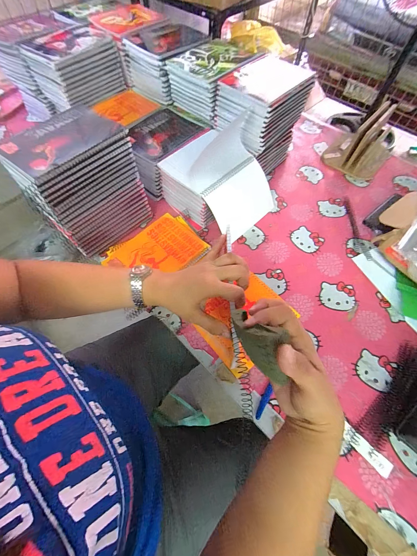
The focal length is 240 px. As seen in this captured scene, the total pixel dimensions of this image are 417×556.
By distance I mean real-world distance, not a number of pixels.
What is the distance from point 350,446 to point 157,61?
37.85 inches

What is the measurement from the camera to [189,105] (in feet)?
2.141

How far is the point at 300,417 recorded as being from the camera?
0.248 meters

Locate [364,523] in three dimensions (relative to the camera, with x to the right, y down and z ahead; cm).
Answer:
(23.8, 37.5, 35.9)

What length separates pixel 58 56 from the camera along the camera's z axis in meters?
0.588

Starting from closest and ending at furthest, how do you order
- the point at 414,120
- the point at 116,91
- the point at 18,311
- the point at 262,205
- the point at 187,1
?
the point at 18,311, the point at 262,205, the point at 116,91, the point at 187,1, the point at 414,120

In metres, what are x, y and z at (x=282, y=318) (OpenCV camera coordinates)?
(0.074, 0.040, 0.236)

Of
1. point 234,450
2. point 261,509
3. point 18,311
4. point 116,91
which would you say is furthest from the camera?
point 116,91

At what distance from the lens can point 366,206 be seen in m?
0.664

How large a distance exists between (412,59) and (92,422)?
205.9 centimetres

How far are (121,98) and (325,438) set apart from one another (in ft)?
3.054

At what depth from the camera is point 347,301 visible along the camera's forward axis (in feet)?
1.748

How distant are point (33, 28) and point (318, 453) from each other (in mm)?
1162

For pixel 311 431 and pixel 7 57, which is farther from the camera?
pixel 7 57

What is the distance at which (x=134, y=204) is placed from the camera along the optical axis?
0.587 meters

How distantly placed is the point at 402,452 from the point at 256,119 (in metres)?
0.716

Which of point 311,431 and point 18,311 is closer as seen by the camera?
point 311,431

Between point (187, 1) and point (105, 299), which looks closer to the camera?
point (105, 299)

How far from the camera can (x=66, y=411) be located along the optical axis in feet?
0.732

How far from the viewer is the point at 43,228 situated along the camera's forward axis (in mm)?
1273

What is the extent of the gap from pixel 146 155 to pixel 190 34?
0.387 m

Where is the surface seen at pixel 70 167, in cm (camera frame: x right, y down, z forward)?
(-24.5, -19.6, 41.9)

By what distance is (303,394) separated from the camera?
215 millimetres
